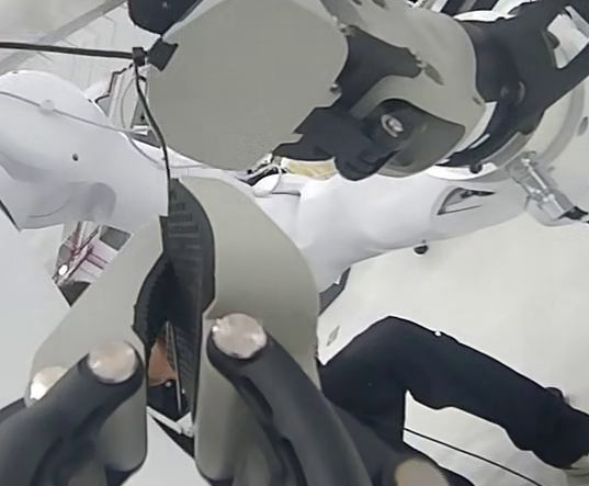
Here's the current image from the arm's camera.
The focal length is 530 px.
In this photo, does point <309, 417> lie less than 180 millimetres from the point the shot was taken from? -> yes
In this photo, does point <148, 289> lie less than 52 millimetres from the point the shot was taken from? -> no
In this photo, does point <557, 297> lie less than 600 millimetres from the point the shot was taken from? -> no
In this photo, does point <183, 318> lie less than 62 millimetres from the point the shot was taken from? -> no
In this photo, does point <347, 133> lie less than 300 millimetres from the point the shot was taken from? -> yes
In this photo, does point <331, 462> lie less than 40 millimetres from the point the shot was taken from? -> no
